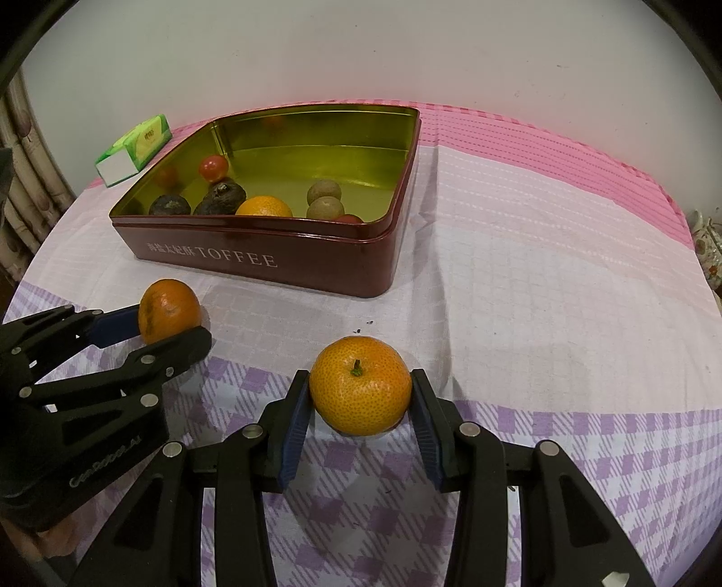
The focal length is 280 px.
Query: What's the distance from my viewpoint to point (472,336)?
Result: 13.9 cm
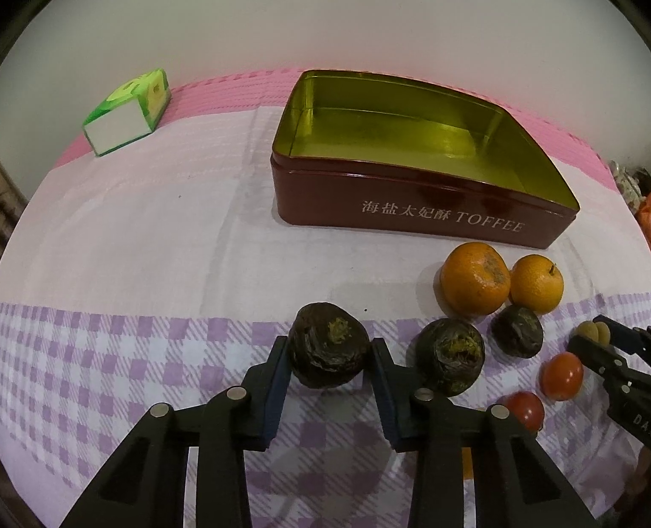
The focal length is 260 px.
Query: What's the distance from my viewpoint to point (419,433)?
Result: 6.0 cm
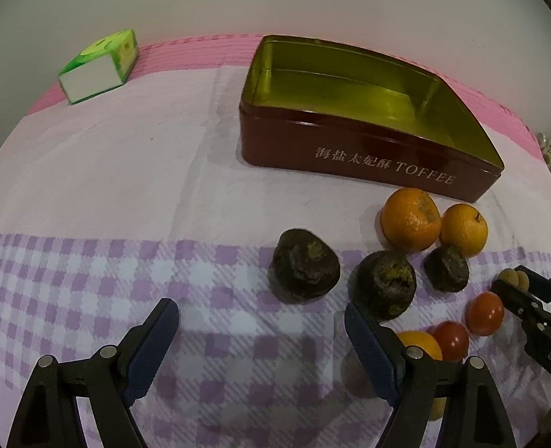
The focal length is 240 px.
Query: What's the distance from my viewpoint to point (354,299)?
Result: 13.3 cm
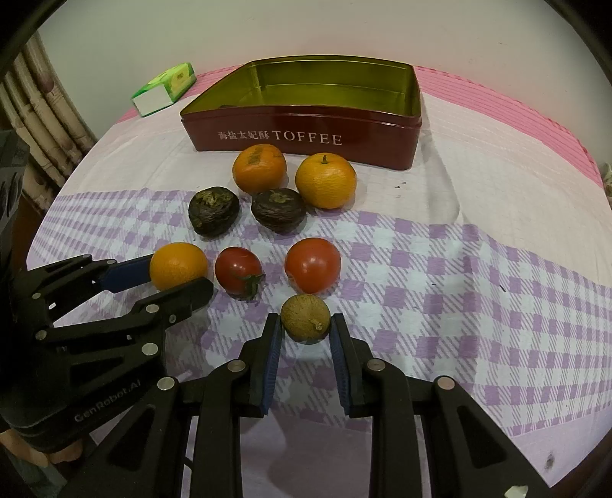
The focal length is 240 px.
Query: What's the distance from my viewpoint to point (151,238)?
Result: 17.9 cm
